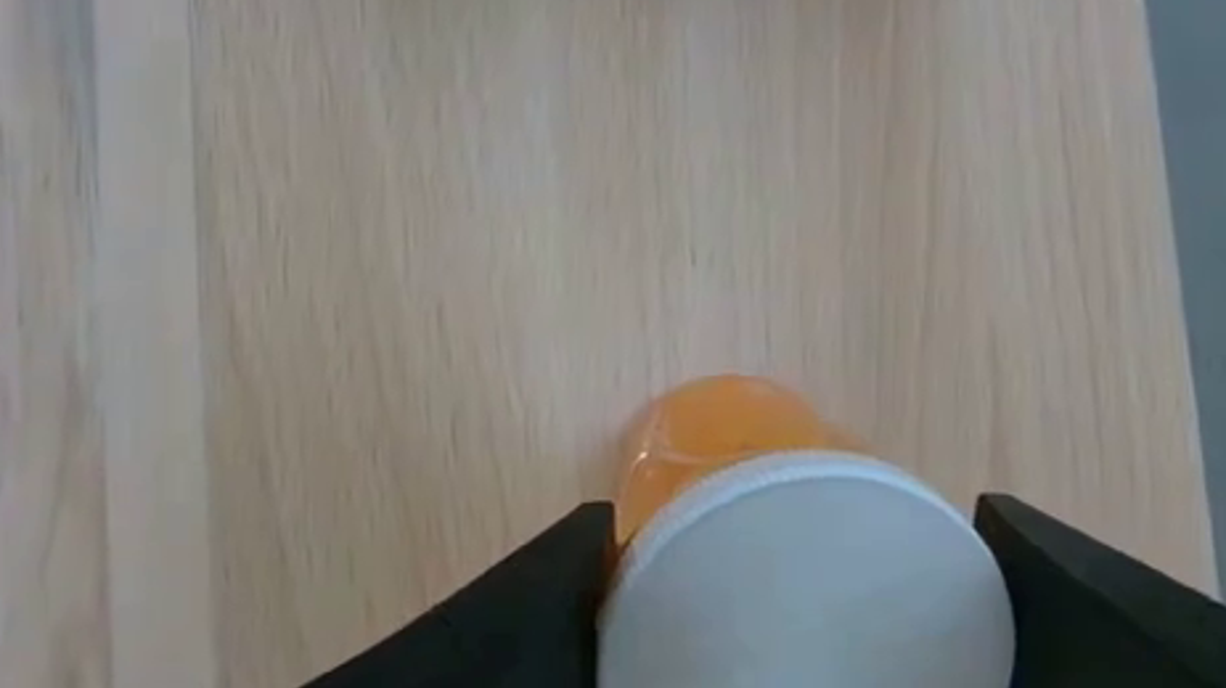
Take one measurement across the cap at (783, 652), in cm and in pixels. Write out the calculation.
Actual size ≈ 4.3 cm
Endpoints: (599, 652), (1012, 652)
Size in the image = 1012 - 599 = 413 px
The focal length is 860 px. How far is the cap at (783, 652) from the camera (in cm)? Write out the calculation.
Depth = focal length × actual size / size in the image = 860 × 4.3 / 413 = 9.0 cm
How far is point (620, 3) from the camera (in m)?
0.163
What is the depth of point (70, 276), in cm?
26.7
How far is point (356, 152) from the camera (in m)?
0.149
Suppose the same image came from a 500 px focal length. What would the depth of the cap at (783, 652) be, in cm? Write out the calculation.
Depth = focal length × actual size / size in the image = 500 × 4.3 / 413 = 5.2 cm
